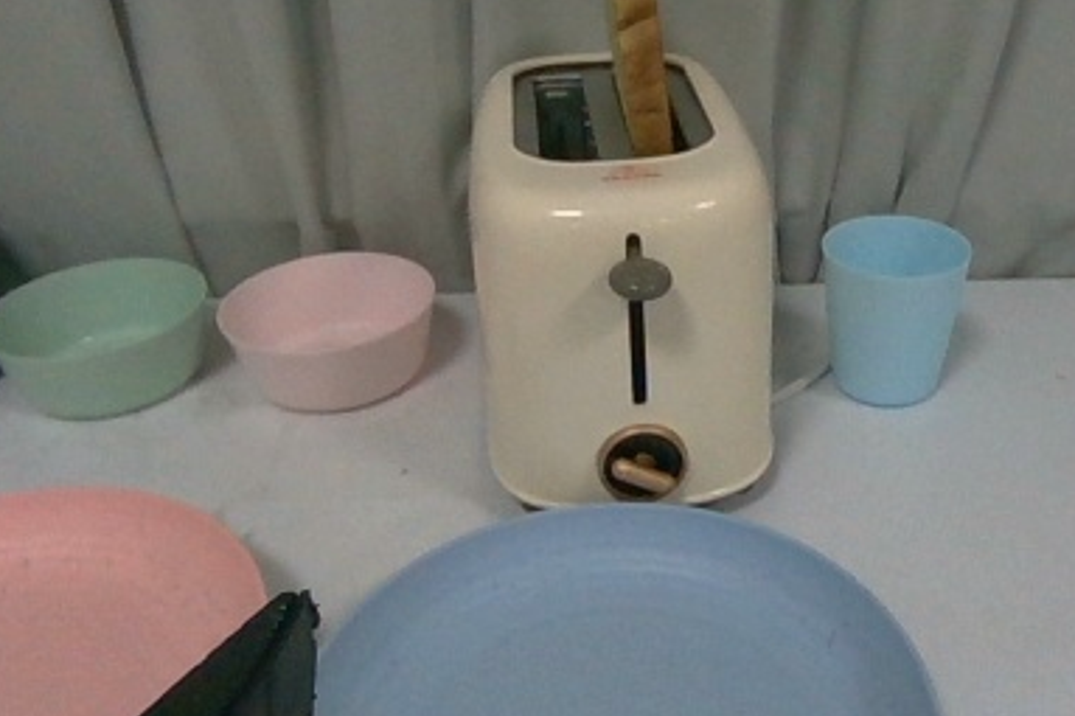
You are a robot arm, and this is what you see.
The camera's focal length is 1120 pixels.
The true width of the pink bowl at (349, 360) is 11.0 cm.
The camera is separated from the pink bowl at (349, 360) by 58.1 cm.
